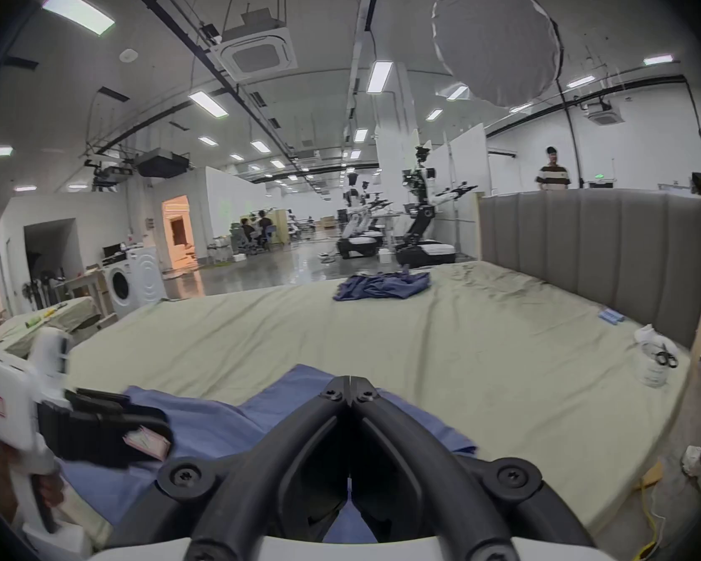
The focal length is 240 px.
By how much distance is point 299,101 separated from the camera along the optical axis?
19.677ft

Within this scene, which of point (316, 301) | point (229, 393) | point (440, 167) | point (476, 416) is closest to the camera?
point (476, 416)

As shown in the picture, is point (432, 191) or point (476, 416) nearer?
point (476, 416)

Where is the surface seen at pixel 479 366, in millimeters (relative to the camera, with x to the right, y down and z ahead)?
(250, 167, 398)

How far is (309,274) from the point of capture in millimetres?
3701

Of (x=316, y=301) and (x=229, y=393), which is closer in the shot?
(x=229, y=393)

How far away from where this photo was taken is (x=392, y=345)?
52.6 cm

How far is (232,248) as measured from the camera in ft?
21.16

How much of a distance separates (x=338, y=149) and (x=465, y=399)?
8.84 m

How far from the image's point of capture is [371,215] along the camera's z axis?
401.2cm

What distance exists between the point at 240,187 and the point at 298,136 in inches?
107.41

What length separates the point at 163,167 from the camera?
506.6 cm

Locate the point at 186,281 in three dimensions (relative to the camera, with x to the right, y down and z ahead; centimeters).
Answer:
(-357.9, 2.8, 438.9)

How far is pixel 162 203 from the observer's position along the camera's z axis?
5991 mm

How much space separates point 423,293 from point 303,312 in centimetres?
43.3

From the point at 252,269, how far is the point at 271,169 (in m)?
4.57

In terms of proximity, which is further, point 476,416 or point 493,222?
point 493,222

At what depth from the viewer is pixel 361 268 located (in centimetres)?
356.6

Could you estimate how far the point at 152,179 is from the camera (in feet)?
18.61

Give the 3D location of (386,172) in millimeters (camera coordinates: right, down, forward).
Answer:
(970, -2886, 5927)

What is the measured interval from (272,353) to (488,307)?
627mm

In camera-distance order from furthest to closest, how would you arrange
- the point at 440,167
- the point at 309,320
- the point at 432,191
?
1. the point at 440,167
2. the point at 432,191
3. the point at 309,320

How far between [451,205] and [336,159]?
5764 mm
